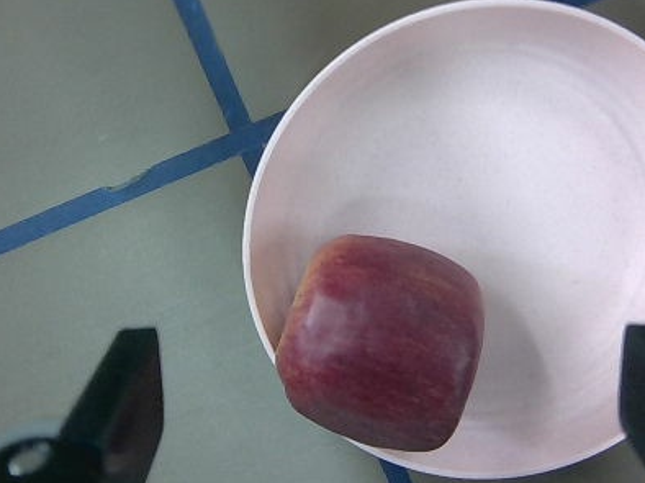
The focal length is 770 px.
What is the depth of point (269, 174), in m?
0.295
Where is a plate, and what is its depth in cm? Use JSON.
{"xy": [508, 135], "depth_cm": 31.4}
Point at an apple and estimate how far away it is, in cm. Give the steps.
Location: (383, 328)
Edges: (348, 438), (417, 245)
Size in pixels = √((417 - 348)² + (438 - 245)²) = 205 px
Actual size ≈ 7.2 cm
Distance = focal length × actual size / size in pixels = 770 × 7.2 / 205 = 27.0 cm
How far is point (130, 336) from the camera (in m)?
0.139
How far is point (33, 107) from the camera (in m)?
0.315
